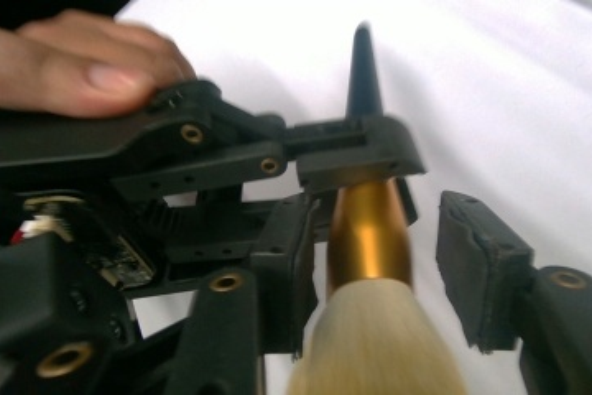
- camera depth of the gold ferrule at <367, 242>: 86 millimetres.
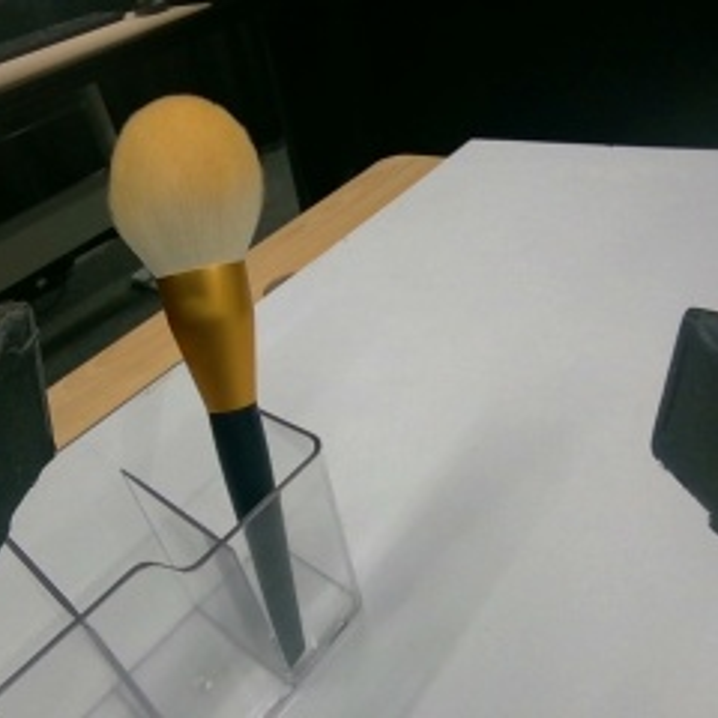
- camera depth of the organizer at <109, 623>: 158 millimetres.
